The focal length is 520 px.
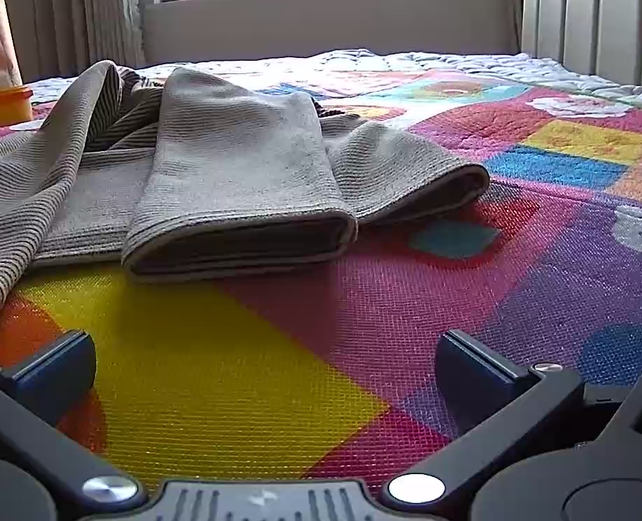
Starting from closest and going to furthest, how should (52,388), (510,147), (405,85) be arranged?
(52,388) → (510,147) → (405,85)

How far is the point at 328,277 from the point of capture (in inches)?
7.69

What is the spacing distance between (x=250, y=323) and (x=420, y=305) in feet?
0.19

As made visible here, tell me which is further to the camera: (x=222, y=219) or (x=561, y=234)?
(x=561, y=234)

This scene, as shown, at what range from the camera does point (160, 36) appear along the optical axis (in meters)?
2.18

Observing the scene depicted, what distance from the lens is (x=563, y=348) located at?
150mm

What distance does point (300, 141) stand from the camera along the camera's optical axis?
301mm

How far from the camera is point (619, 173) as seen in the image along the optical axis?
30.6cm

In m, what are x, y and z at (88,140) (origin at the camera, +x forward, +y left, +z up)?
(0.338, 0.165, 0.084)

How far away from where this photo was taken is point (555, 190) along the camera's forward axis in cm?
25.0

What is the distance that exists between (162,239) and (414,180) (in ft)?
0.40

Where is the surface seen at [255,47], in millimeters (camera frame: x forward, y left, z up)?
(2178, 282, 947)

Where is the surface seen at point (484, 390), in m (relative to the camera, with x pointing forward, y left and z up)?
(0.108, -0.036, -0.029)

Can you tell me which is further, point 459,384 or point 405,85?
point 405,85

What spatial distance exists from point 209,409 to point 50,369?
5.2 cm

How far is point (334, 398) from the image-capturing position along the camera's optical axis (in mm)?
142

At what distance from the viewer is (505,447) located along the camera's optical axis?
6.9 cm

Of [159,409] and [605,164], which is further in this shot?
[605,164]

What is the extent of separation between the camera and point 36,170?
27.8 centimetres

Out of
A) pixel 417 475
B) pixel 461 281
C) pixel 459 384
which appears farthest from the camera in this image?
pixel 461 281

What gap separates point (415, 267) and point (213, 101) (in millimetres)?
250

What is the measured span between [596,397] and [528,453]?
0.02 meters

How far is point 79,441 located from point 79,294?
0.07 metres
